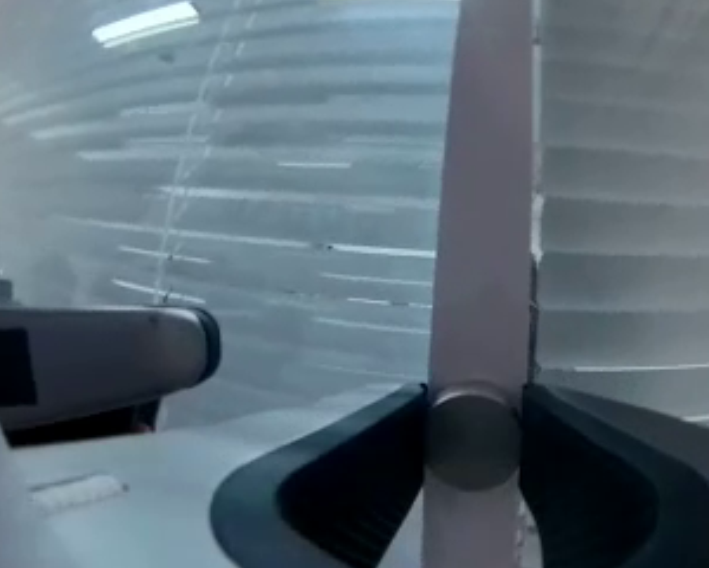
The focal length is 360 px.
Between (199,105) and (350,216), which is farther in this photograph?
(199,105)

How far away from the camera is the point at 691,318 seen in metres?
0.105

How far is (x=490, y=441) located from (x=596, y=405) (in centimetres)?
3.5

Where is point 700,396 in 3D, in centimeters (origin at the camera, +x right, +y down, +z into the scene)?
(13.5, 5.6, 10.3)

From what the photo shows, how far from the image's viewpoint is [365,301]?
0.161 m

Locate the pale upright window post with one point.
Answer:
(488, 88)

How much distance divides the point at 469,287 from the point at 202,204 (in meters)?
0.156

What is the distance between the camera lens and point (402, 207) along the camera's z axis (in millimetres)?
156

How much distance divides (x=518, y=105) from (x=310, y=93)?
0.118 m

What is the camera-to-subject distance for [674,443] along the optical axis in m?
0.054

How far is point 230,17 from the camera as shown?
204 mm

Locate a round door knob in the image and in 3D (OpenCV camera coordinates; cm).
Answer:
[471,434], at (3.2, 4.6, 10.2)

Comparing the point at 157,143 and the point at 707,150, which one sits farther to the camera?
the point at 157,143

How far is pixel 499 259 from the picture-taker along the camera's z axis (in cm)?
10.3

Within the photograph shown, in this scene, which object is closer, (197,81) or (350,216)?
(350,216)

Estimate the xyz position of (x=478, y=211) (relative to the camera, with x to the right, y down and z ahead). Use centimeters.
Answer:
(3.8, -2.2, 10.4)

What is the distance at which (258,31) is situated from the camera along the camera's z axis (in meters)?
0.194

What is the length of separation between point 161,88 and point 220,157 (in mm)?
85

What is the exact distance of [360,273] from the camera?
0.533ft
